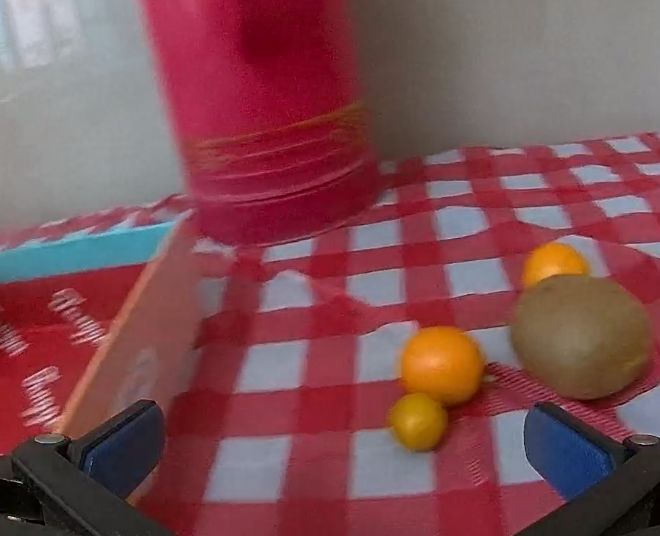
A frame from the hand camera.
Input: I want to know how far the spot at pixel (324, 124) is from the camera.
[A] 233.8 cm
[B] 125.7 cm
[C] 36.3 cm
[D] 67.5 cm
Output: [C]
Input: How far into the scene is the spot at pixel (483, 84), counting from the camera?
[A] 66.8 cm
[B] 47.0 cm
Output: [B]
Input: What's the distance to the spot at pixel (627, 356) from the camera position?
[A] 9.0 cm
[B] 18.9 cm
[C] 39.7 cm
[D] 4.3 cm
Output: [B]
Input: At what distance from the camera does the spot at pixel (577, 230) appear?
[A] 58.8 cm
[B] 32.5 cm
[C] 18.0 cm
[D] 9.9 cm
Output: [B]
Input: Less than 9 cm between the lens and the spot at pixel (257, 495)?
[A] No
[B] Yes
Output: [A]
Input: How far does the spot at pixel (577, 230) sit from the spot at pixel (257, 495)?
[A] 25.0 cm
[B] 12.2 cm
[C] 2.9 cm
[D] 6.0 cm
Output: [A]
